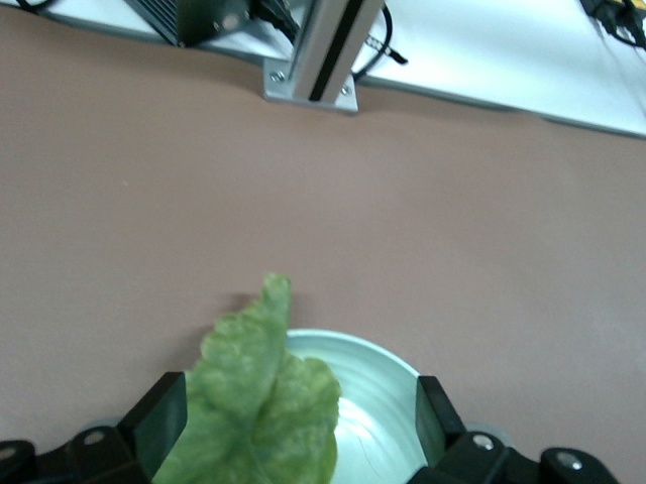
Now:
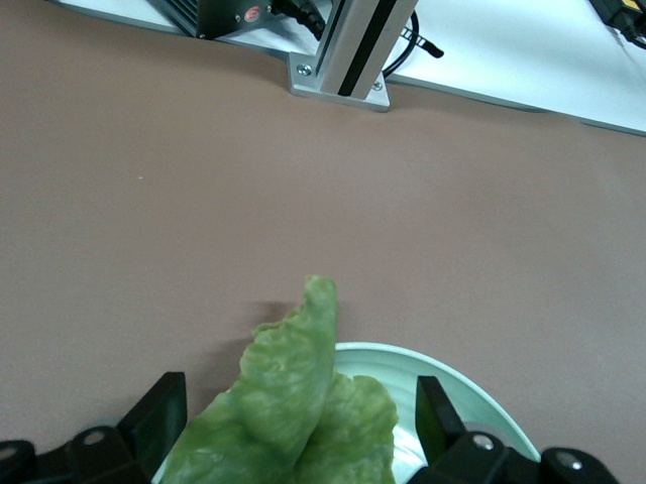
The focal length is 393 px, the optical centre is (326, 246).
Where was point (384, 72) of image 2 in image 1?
[355, 75]
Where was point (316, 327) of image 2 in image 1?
[270, 317]
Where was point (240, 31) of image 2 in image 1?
[220, 36]
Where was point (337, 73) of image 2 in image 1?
[308, 79]
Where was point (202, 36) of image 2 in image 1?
[182, 44]
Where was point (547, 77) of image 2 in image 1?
[521, 73]
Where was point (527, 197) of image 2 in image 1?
[485, 195]
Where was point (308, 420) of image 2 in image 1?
[258, 393]
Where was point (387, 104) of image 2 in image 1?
[355, 108]
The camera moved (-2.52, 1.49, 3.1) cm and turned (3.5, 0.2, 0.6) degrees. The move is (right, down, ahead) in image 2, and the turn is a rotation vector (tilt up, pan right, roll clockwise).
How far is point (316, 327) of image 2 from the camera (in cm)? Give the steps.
Match in image 1: (270, 317)
Lens distortion: small
Without the rotation = (270, 317) rotated by (-3.5, -0.2, -0.6) degrees = (269, 343)
Parallax in x = 269 - 316 = -47 px
Pixels from centre = 269 - 326 = -57 px
Depth = (focal length * move right - pixels from centre * move ahead) / parallax = (393 * (-2.52) - (-57) * 3.1) / (-47) = (-990.36 - (-176.7)) / (-47) = -813.66 / (-47) = 17.3 cm
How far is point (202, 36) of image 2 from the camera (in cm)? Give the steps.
Match in image 1: (182, 44)
Lens distortion: small
Without the rotation = (182, 44) rotated by (-3.5, -0.2, -0.6) degrees = (183, 75)
Parallax in y = 75 - 36 = 39 px
Pixels from centre = 75 - 246 = -171 px
Depth = (focal length * move down - pixels from centre * move ahead) / parallax = (393 * 1.49 - (-171) * 3.1) / 39 = (585.57 - (-530.1)) / 39 = 1115.67 / 39 = 28.6 cm
